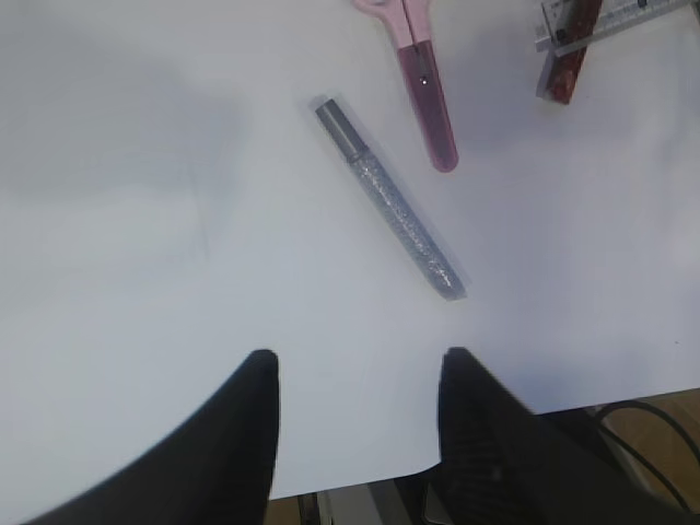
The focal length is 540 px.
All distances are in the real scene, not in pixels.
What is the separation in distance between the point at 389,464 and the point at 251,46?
9.70 inches

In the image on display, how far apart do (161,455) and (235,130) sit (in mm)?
222

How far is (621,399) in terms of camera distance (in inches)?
13.38

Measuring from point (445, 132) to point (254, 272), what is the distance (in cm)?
12.9

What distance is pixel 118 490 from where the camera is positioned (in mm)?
69

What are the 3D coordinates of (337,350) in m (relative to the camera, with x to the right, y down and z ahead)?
(-0.008, 0.060, 0.305)

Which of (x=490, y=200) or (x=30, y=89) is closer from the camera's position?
(x=30, y=89)

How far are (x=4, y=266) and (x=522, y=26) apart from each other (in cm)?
29.7

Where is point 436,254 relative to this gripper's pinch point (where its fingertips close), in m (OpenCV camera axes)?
(0.045, -0.027, 0.174)

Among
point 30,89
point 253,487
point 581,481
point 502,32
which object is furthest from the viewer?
point 502,32

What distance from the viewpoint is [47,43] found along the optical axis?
0.26m

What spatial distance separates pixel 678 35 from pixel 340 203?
21.7cm

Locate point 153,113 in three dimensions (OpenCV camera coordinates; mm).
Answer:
(-99, -66, 272)

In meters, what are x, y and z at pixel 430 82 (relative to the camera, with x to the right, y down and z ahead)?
(0.042, -0.086, 0.287)

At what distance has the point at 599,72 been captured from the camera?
306 mm

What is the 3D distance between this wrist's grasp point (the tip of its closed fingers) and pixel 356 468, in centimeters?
22.0

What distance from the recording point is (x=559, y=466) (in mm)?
74

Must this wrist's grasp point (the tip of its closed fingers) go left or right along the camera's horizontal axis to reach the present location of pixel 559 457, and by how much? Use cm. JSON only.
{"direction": "right", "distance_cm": 2.7}

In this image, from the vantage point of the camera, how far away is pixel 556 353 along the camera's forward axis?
327mm

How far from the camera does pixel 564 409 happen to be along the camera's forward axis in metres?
0.34

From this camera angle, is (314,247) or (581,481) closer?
(581,481)

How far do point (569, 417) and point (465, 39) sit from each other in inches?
9.54

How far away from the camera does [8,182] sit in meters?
0.27

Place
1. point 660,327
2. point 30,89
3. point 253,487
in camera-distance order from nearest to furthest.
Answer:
point 253,487, point 30,89, point 660,327

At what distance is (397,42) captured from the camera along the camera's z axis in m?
0.28

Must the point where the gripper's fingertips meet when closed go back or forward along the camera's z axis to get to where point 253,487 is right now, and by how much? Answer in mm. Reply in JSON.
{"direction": "back", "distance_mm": 26}
